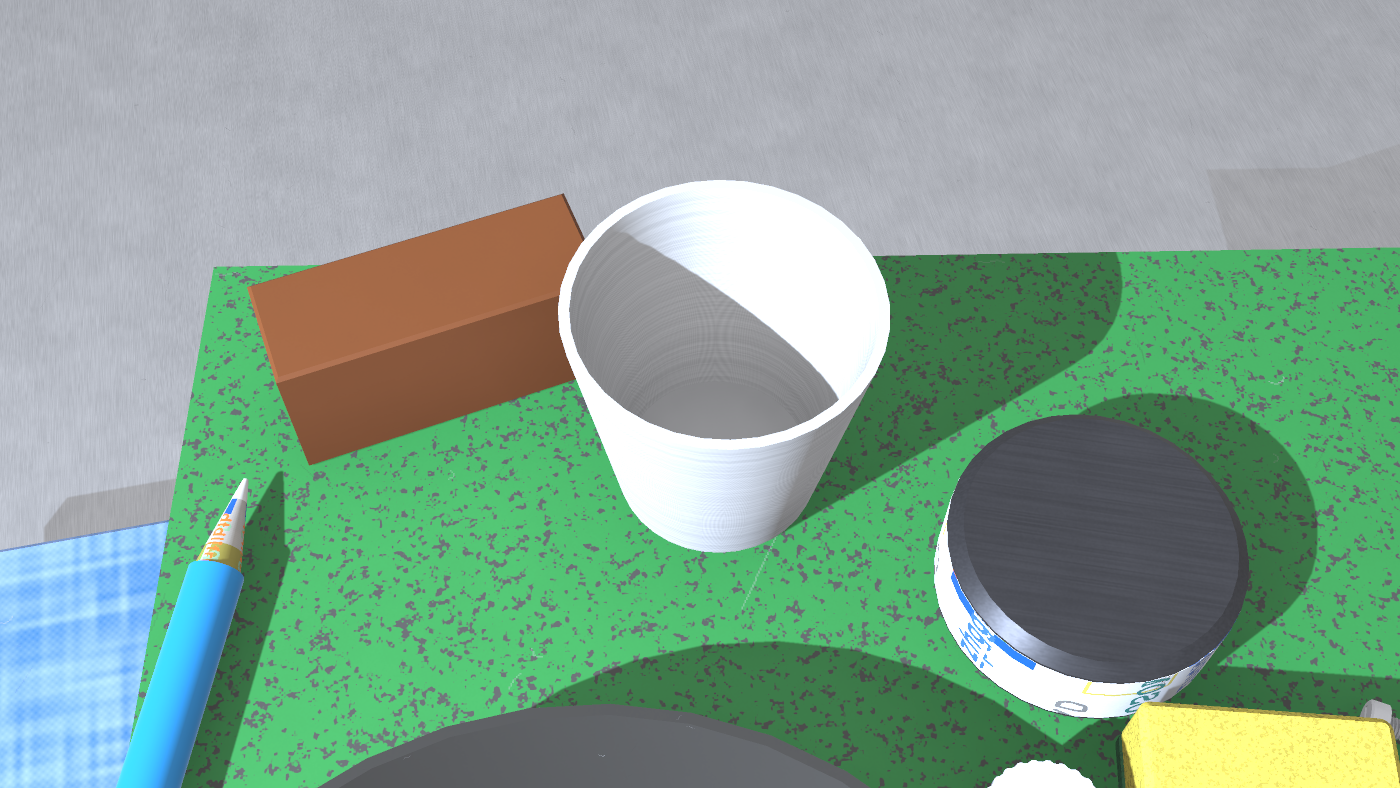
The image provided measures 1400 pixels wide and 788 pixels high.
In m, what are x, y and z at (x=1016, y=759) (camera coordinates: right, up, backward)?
(0.089, -0.103, -0.430)

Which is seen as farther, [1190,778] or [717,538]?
[717,538]

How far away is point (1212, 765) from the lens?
15.78 inches

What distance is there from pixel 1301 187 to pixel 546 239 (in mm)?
1350

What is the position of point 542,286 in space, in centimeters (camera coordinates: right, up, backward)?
(-4.7, 3.2, -45.7)

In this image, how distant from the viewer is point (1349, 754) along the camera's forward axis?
0.403 meters

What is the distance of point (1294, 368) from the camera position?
0.504 metres

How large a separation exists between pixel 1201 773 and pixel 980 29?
1.447m

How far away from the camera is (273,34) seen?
5.640 ft

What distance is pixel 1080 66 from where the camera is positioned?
1.710m

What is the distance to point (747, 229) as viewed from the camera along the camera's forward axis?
1.456 ft

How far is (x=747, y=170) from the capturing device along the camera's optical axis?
5.315ft

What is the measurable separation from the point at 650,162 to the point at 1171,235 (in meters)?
0.548

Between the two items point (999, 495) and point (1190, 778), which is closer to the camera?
point (1190, 778)

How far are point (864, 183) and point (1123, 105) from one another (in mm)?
314

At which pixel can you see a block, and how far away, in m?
(420, 328), 0.448 m

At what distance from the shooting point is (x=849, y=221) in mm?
1584

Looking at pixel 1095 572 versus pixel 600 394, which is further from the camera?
pixel 1095 572
